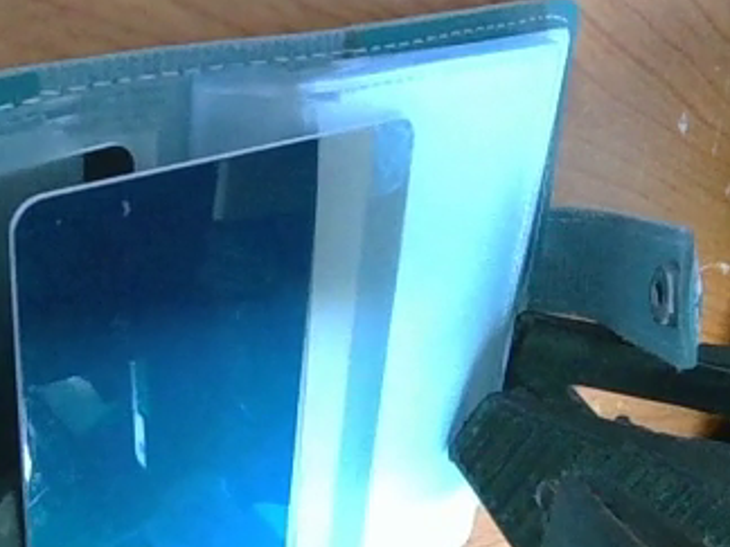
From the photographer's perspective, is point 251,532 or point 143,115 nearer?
point 143,115

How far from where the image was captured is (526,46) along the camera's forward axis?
12.6 cm

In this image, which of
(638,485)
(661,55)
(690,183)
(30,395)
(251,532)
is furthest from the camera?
(690,183)

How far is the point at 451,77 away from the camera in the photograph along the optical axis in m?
0.113

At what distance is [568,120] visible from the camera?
17.4cm

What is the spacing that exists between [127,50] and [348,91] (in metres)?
0.025

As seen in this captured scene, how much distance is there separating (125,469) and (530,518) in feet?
0.245

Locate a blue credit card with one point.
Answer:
(167, 406)

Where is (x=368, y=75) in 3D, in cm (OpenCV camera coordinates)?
(0.0, -2.3, 10.3)

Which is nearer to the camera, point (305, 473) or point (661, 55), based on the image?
point (305, 473)

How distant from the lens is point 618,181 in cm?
20.1

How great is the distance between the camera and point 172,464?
9.8 centimetres

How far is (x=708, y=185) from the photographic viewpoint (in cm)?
24.6

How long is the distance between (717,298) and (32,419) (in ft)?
0.821

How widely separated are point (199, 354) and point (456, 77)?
0.160ft

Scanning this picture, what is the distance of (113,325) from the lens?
85 millimetres

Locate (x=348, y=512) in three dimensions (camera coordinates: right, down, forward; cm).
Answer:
(-0.3, 3.4, 13.0)

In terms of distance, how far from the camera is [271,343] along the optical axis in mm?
103
